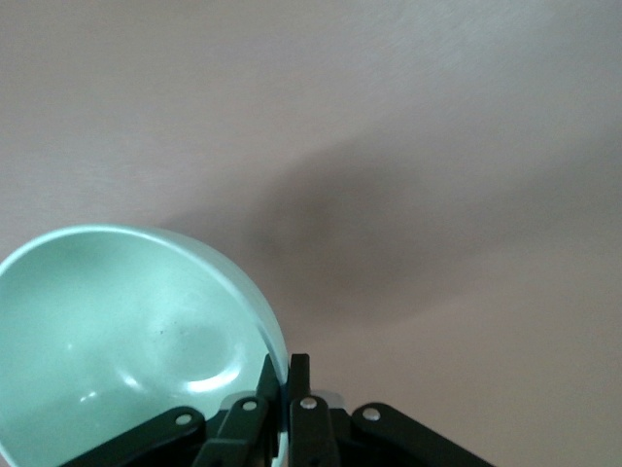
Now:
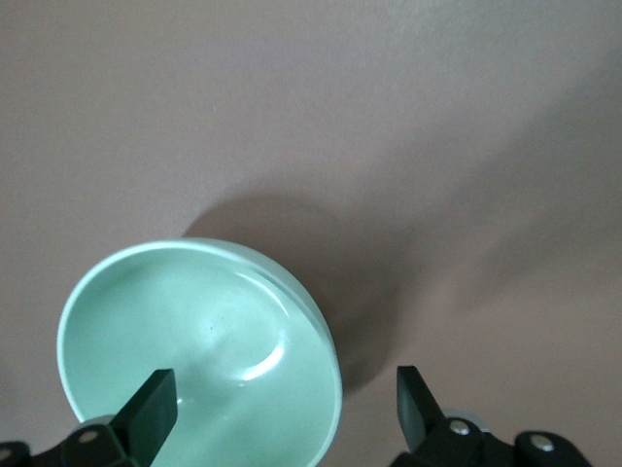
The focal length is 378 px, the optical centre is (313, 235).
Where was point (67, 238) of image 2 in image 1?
out of view
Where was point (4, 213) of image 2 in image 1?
out of view
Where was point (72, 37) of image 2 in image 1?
out of view
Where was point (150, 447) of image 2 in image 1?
on the gripper
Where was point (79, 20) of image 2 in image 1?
out of view
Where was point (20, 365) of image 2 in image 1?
out of view
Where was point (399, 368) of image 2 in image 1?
on the gripper
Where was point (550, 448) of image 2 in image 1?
on the gripper
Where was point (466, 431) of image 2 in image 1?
on the gripper
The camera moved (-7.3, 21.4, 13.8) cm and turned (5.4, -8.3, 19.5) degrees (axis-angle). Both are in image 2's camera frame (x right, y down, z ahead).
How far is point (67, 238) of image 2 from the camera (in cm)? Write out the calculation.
Match in image 1: out of view, so can't triangulate
Depth by eye ≈ 22.9 cm
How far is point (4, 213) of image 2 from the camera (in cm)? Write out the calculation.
Match in image 1: out of view, so can't triangulate
Depth by eye ≈ 23.0 cm
